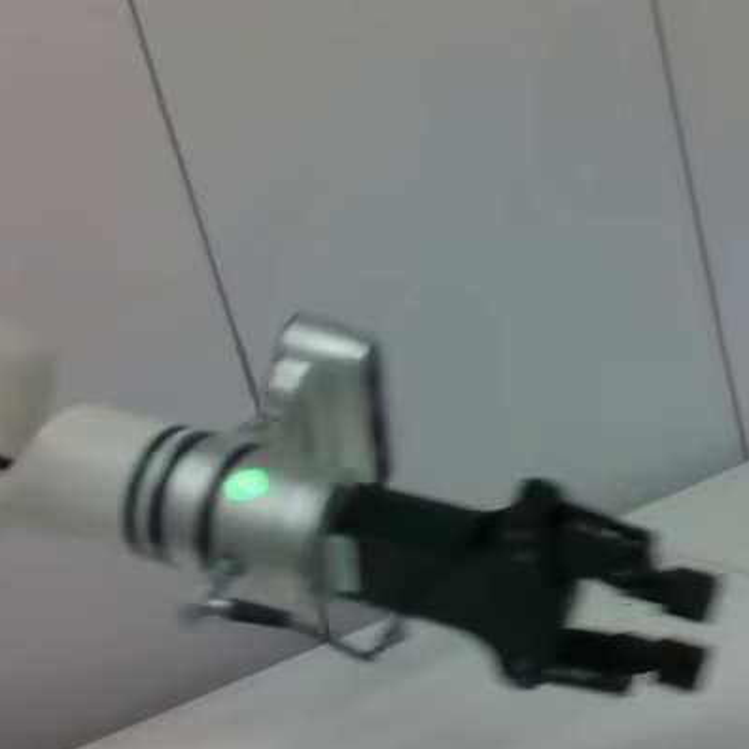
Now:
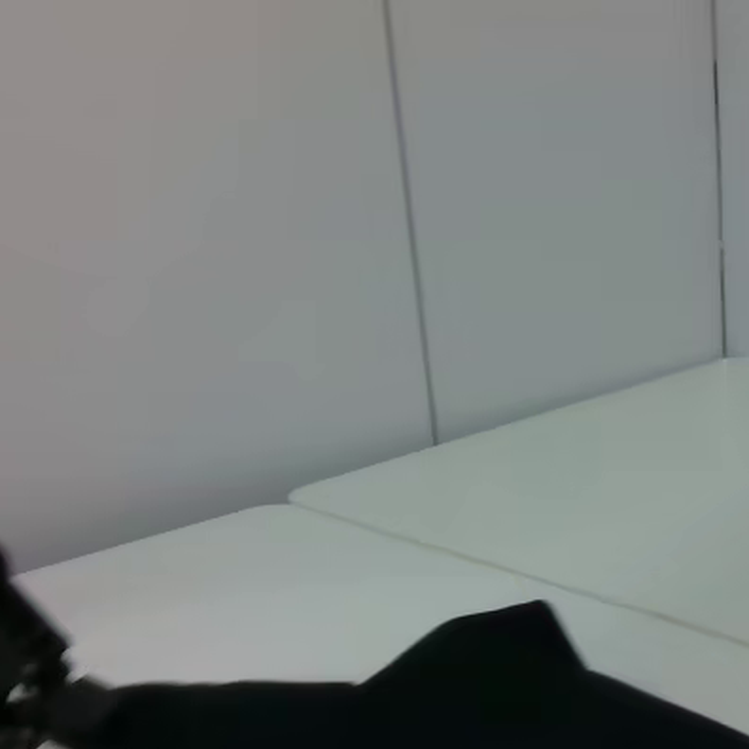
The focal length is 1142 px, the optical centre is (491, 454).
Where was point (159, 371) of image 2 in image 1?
[467, 419]
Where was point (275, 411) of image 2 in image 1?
[580, 444]
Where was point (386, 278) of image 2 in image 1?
[679, 295]
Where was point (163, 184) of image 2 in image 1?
[453, 236]
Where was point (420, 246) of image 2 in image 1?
[711, 256]
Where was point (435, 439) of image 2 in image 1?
[746, 454]
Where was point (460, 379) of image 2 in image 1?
out of view
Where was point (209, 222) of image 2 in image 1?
[499, 266]
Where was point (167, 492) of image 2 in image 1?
hidden
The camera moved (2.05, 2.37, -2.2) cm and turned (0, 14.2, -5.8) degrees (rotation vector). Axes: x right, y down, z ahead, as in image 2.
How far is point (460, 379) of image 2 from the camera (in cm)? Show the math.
In image 1: out of view, so can't triangulate
Estimated depth ~ 108.3 cm
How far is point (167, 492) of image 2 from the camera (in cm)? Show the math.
In image 1: hidden, so can't triangulate
Estimated depth ~ 93.5 cm
